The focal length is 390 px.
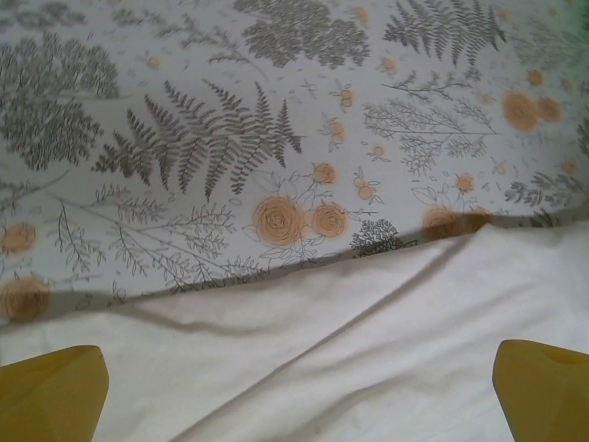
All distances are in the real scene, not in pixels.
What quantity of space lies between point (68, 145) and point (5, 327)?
0.409ft

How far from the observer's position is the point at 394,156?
0.34 metres

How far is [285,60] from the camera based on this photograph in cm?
33.8

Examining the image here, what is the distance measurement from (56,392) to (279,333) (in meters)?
0.21

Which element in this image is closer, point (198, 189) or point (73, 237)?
point (73, 237)

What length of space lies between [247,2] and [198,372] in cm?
30.7

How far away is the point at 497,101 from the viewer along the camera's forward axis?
1.309 ft

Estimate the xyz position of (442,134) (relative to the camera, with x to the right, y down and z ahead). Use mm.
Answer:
(140, -82, 367)

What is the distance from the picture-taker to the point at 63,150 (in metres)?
0.27

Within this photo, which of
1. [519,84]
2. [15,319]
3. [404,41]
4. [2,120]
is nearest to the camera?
[15,319]

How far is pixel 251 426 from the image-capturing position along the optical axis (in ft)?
0.82

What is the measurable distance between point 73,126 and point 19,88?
45 mm

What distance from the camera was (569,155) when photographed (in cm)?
40.9

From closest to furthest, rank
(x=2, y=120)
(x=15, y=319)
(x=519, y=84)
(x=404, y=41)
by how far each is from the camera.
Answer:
(x=15, y=319) < (x=2, y=120) < (x=404, y=41) < (x=519, y=84)

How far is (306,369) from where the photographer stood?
0.899 feet

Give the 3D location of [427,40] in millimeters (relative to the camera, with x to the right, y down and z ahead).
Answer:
(135, -183, 392)

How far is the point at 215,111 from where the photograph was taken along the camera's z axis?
0.31m

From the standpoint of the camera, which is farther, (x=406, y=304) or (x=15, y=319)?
(x=406, y=304)

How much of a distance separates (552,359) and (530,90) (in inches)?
16.89

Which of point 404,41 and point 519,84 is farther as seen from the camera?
point 519,84

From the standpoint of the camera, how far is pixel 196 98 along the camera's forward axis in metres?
0.31

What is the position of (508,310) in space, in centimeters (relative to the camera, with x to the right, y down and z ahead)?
(16.5, 6.9, 29.9)

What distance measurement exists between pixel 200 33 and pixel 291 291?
22.4 cm
